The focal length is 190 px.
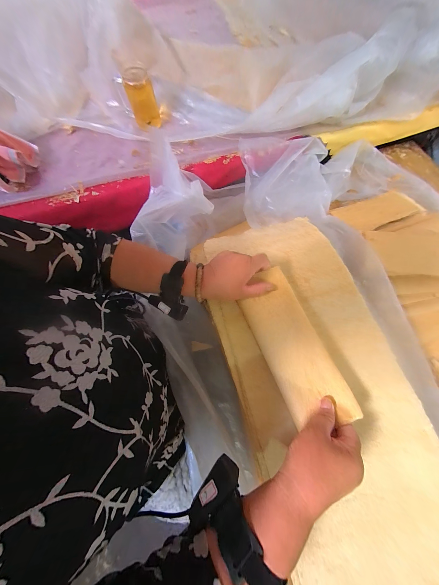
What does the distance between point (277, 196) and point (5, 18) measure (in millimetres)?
861

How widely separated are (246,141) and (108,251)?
0.518m

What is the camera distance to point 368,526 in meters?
0.263

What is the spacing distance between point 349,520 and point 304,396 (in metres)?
0.168

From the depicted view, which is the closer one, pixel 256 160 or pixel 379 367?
pixel 379 367

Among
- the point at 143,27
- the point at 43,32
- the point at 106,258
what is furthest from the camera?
the point at 143,27

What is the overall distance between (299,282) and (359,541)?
1.240 feet

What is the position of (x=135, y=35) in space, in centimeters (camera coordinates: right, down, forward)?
(-26.9, -82.6, 61.6)

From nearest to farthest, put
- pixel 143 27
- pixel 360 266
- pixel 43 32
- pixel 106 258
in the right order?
pixel 106 258
pixel 360 266
pixel 43 32
pixel 143 27

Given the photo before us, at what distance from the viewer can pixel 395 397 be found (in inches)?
12.12

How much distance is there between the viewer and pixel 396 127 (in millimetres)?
639

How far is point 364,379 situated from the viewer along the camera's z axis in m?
0.321

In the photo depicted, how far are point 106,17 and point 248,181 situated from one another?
26.11 inches

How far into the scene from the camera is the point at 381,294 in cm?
43.4

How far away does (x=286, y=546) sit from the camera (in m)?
0.187

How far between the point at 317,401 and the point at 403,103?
38.02 inches

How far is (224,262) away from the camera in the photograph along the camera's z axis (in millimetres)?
336

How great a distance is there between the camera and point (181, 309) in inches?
13.79

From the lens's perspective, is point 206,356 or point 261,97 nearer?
point 206,356

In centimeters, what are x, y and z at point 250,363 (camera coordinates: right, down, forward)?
(5.5, 12.5, 33.7)

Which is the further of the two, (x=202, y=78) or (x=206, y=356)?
(x=202, y=78)

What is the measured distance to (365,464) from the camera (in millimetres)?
288

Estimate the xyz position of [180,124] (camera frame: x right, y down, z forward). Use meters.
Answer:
(-0.125, -0.535, 0.610)
